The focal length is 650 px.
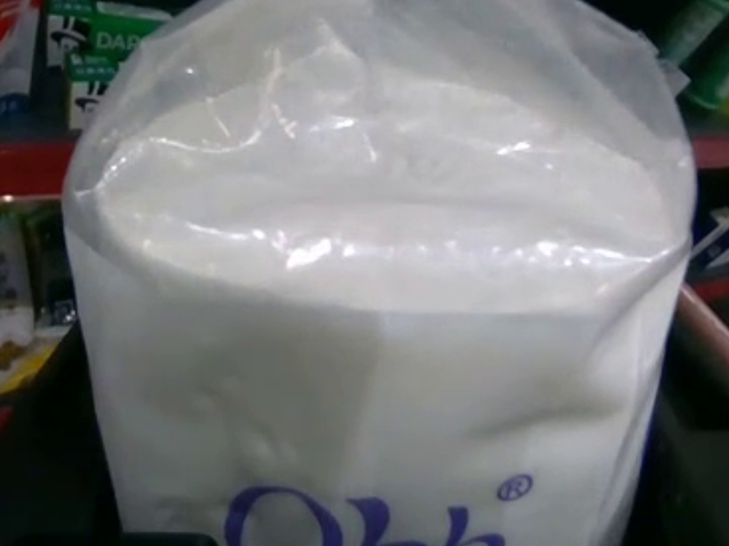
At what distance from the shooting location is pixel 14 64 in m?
0.360

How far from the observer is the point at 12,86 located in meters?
0.372

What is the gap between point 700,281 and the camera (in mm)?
1244

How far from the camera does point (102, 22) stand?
0.411 meters

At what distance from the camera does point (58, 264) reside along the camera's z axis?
0.687m

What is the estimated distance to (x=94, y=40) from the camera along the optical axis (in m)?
0.405
